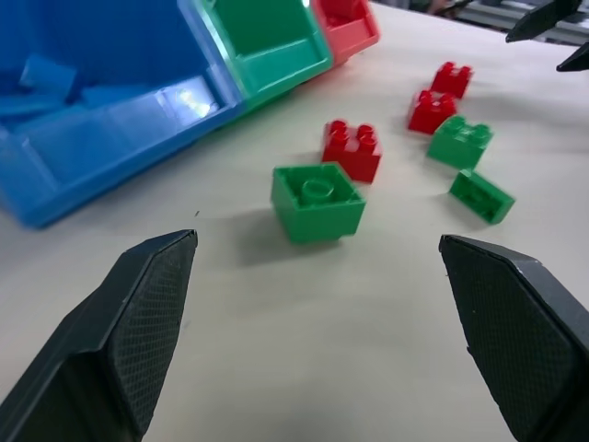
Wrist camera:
**Question:** please estimate depth for the spot at pixel (373, 171)
Measure in millimeters. Roughly is fine.
**Answer:** 214

**Question:** In the actual world, the green block @ (317, 200) is how far from the spot at pixel (275, 215) (millimeters)? Roughly is fine.
**Answer:** 32

**Question:** From the camera's point of view, how much farther is the spot at pixel (383, 166) than the spot at pixel (174, 128) (millimeters)? Roughly is fine.
**Answer:** 71

**Question:** distance the spot at pixel (383, 166) and the spot at pixel (123, 160)
Measure in millimeters. Roughly is fine.
**Answer:** 159

**Question:** The green block @ (317, 200) or the spot at pixel (275, 215): which one is farther away from the camera?
**Answer:** spot at pixel (275, 215)

